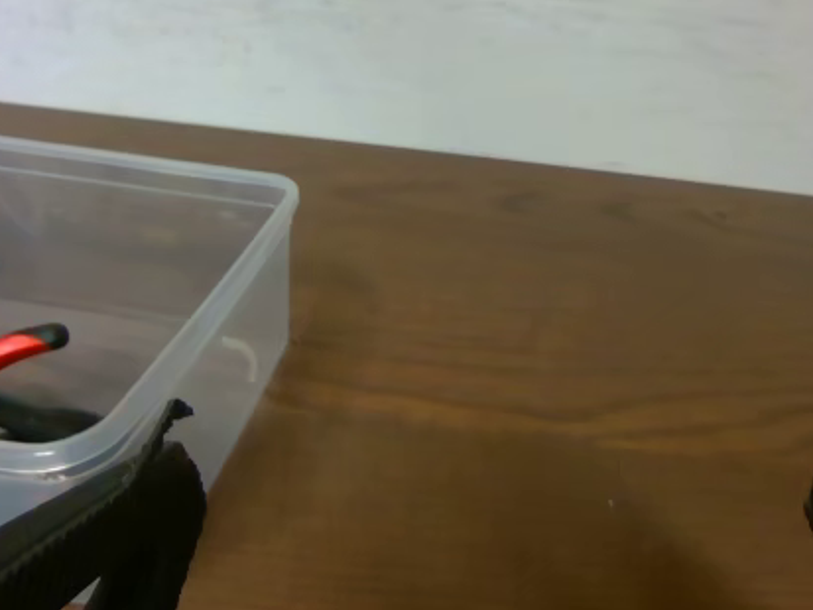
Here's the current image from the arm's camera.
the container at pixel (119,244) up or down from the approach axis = down
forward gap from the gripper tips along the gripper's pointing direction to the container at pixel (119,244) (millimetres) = 238
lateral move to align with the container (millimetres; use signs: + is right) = -205
